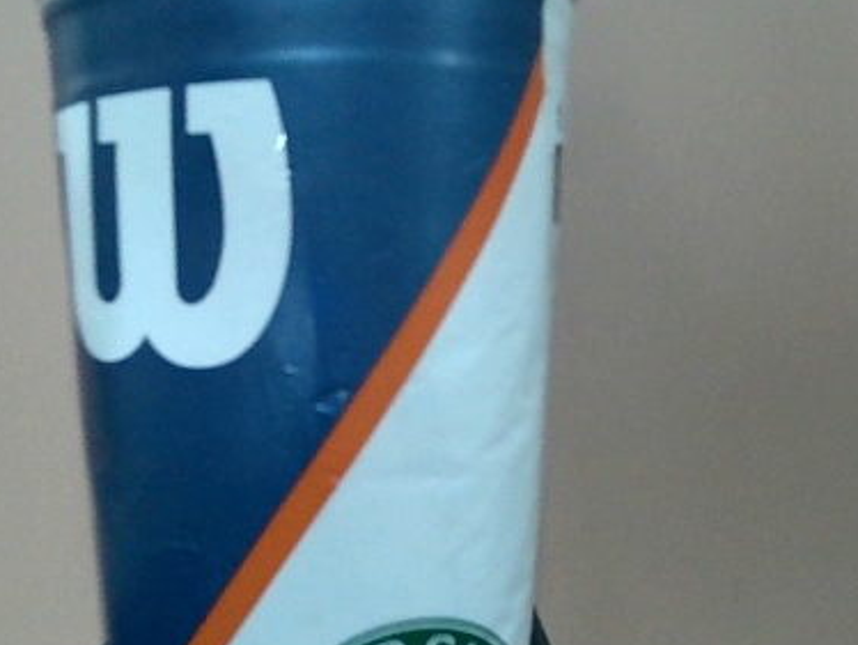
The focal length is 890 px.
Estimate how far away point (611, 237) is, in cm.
30.2
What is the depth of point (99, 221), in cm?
10.2
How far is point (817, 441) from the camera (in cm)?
28.7
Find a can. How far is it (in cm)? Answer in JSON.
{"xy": [310, 79], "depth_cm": 8.9}
